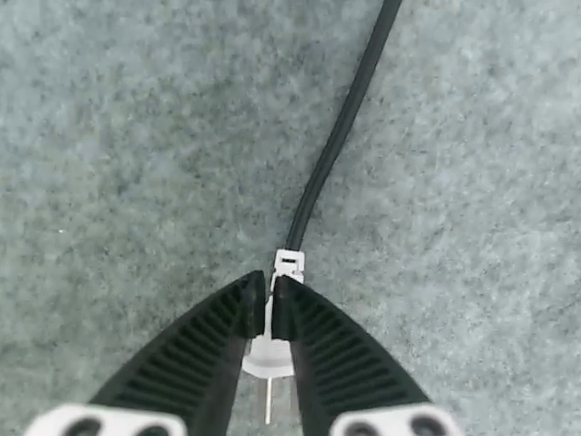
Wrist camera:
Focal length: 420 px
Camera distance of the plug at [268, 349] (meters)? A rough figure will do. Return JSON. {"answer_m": 0.13}
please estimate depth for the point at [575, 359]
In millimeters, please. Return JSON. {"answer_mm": 143}
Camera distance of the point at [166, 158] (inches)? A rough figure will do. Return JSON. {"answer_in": 5}
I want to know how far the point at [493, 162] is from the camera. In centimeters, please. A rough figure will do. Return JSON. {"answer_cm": 13}
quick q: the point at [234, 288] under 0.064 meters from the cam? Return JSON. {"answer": false}
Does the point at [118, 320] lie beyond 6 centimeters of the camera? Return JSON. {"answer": true}
